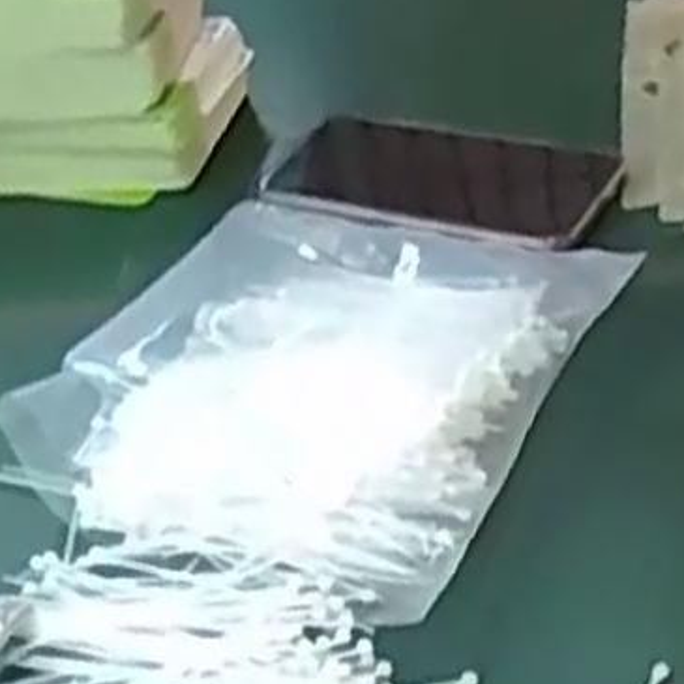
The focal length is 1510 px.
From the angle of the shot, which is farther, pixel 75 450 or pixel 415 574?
pixel 75 450

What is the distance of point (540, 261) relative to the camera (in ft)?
1.98

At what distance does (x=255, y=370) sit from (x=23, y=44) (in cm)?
20.7

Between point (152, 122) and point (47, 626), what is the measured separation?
271mm

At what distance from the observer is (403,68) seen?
0.99m

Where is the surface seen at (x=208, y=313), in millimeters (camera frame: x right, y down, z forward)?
(-53, -11, 611)

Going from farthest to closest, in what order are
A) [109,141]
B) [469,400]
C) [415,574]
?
[109,141], [469,400], [415,574]

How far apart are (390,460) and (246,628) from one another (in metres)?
0.08

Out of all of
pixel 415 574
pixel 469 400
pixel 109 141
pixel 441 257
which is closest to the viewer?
pixel 415 574

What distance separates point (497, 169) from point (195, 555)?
239 mm

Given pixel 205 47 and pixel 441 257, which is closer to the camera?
pixel 441 257

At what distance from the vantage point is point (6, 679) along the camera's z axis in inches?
19.28

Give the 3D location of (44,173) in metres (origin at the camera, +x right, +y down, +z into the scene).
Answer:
(-0.141, -0.080, 0.724)

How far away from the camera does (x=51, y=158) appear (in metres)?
0.72

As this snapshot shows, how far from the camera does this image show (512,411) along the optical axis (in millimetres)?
538

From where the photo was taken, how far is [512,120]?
97.7 centimetres

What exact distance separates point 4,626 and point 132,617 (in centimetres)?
4.1

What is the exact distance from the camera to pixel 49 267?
2.413 ft

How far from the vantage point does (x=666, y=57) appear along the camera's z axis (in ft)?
2.39

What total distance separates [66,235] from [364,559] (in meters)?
0.30

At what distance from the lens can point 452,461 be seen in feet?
1.69

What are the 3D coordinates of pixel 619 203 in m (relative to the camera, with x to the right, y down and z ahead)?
(0.120, -0.060, 0.648)
